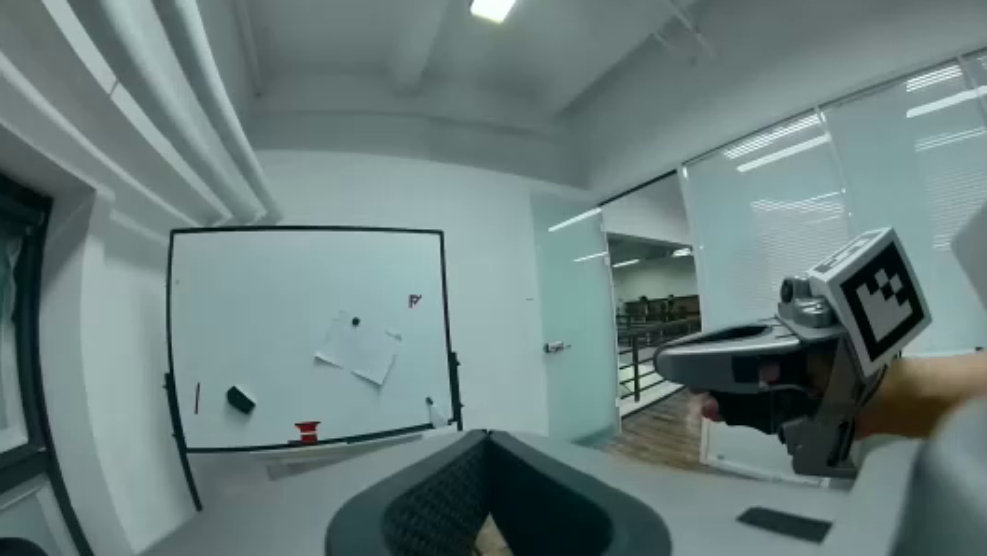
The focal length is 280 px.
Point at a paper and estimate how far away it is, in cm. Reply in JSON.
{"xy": [359, 347], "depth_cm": 108.2}
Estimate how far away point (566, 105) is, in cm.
264.8
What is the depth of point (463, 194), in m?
2.106
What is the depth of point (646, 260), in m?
3.035
